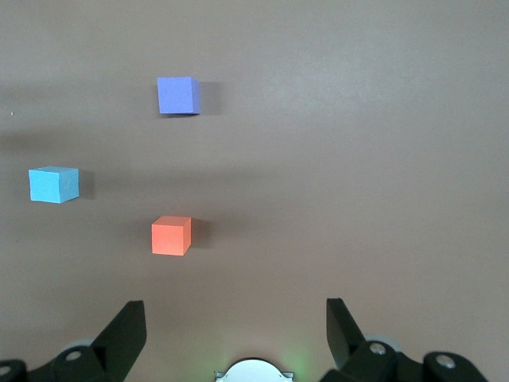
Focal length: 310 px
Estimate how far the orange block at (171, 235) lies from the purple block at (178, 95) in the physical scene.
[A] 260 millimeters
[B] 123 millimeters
A
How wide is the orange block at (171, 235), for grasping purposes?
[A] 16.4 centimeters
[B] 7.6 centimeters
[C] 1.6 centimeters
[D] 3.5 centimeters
B
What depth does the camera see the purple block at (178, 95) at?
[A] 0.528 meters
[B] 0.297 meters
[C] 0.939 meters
A
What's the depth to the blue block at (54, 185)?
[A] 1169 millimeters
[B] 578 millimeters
B
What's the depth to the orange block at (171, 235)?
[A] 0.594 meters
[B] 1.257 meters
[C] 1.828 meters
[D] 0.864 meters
A
